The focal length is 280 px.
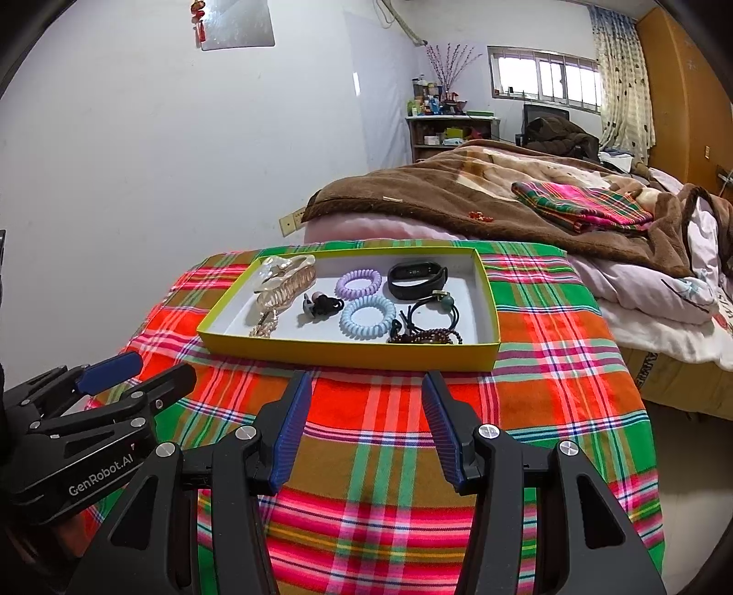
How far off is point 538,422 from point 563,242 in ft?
1.29

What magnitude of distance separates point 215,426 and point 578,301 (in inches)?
14.95

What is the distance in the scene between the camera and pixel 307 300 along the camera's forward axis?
0.28m

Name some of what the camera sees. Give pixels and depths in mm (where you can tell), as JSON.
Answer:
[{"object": "black wristband", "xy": [417, 279]}, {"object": "dark bead bracelet", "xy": [426, 339]}, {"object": "purple coil tie", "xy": [358, 283]}, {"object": "blue coil tie", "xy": [368, 317]}, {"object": "shallow yellow-green tray", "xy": [348, 355], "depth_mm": 219}]

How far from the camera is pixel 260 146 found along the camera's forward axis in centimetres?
101.1

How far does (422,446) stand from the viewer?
0.17 metres

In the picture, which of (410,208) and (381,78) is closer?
(410,208)

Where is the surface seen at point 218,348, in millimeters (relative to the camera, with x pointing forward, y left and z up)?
(255, 146, -41)

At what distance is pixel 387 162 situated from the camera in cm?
186.9

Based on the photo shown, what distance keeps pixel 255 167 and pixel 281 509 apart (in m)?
1.22

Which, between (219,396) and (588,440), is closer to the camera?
(588,440)

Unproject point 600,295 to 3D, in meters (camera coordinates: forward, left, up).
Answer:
(0.375, -0.424, 0.021)

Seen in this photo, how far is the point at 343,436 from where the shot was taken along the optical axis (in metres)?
0.18

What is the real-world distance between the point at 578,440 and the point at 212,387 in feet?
1.01

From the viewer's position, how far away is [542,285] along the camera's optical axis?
0.913ft

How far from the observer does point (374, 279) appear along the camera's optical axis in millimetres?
317

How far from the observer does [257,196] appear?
42.74 inches

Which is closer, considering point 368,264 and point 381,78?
point 368,264
